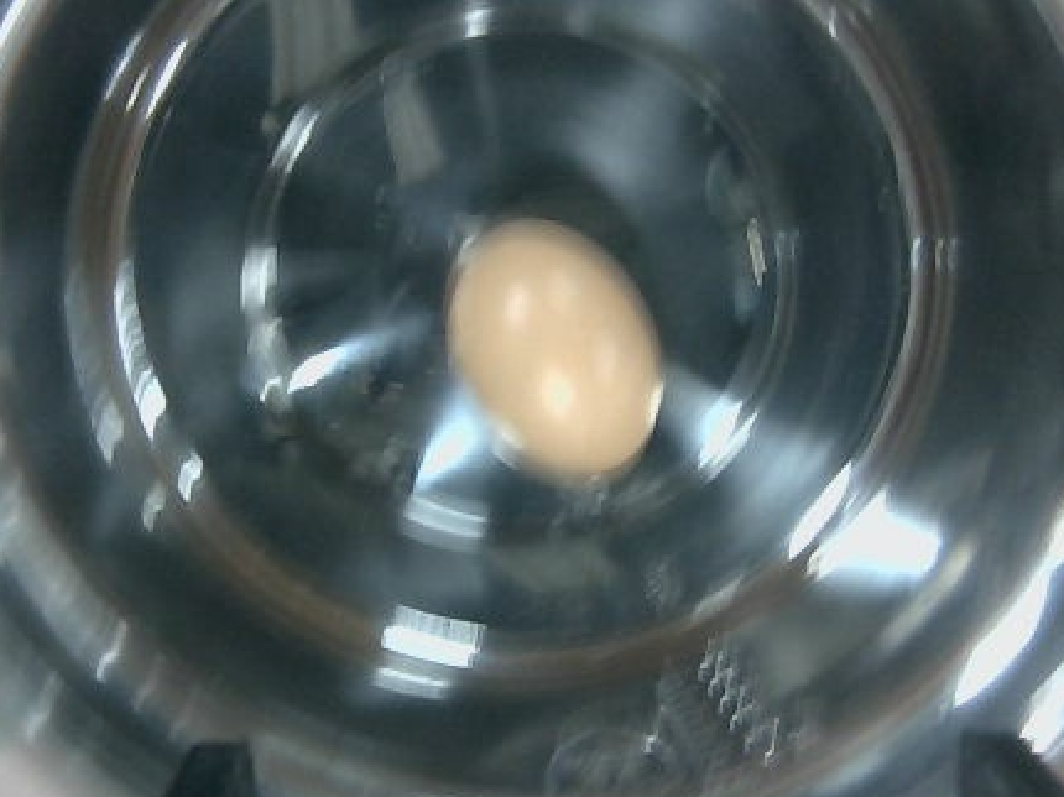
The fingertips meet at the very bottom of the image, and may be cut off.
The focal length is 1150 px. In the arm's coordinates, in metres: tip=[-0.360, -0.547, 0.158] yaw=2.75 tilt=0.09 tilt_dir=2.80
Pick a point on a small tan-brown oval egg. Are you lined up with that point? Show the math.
Small tan-brown oval egg: at (555, 347)
Going straight down, the gripper lands at: (518, 541)
Gap right in the picture ~ 0.005 m
Gap up in the picture ~ 0.051 m
Picture right, in the arm's axes = (cos(yaw), sin(yaw)) = (cos(2.75), sin(2.75)) = (-0.924, 0.382)
Picture up, in the arm's axes = (-sin(yaw), cos(yaw)) = (-0.382, -0.924)
Move = gap right * picture right + gap up * picture up = 0.005 * (-0.924, 0.382) + 0.051 * (-0.382, -0.924) = (-0.024, -0.045) m
Target = tip + move = (-0.360, -0.547) + (-0.024, -0.045) = (-0.384, -0.592) m
Distance to move = sqrt((-0.024)**2 + (-0.045)**2) = 0.051 m
Lined up (within 0.02 m)? 0.051 >= 0.02, so no
